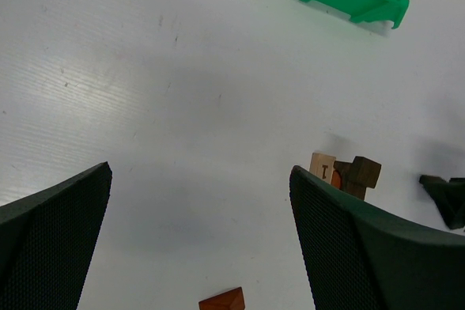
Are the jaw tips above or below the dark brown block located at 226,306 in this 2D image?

The jaw tips appear above the dark brown block located at 226,306 in the 2D image.

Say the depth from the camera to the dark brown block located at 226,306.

That's 36.3 centimetres.

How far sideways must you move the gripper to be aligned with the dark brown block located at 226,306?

Should be 2.5 centimetres to the right.

